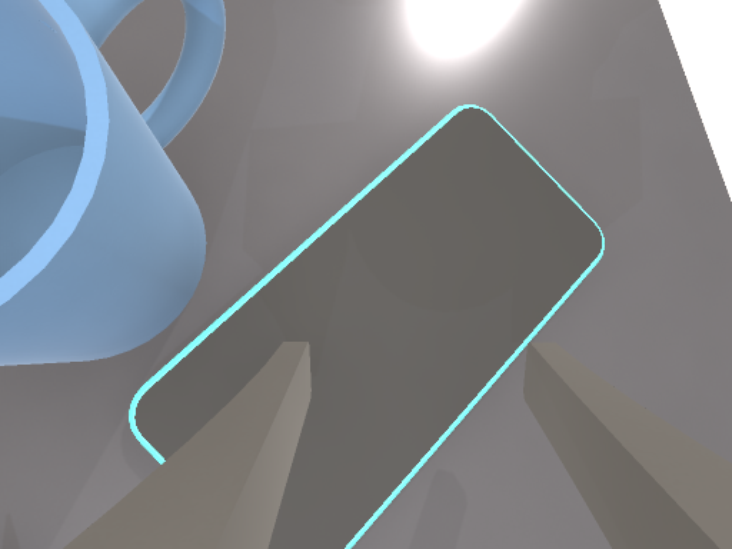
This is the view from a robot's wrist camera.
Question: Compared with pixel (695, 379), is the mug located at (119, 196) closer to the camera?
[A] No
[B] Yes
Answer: [B]

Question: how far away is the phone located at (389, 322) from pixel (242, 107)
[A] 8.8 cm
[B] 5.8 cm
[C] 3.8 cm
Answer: [A]

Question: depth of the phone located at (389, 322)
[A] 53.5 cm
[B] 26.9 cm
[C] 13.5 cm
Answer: [C]

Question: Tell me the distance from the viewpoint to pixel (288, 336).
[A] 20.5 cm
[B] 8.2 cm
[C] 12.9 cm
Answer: [C]

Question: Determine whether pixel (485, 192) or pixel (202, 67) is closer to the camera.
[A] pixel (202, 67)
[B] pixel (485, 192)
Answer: [A]

